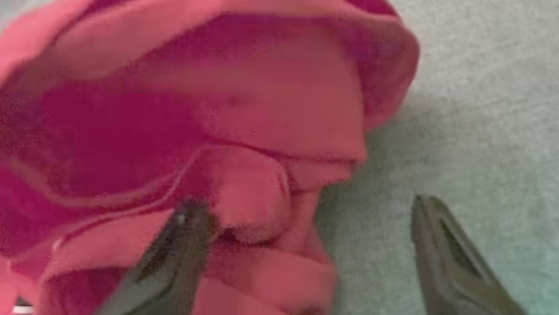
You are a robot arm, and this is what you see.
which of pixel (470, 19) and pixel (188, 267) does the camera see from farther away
Pixel (470, 19).
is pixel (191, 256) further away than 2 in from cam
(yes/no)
Yes.
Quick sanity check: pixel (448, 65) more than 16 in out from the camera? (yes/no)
No.
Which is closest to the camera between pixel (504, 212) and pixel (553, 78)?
Pixel (504, 212).
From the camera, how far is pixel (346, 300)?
Roughly 4.9 in.
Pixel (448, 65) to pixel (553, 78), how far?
Roughly 1.3 in.
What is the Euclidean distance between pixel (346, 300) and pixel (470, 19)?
Roughly 4.5 in.
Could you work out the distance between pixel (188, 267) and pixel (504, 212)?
Roughly 3.1 in.
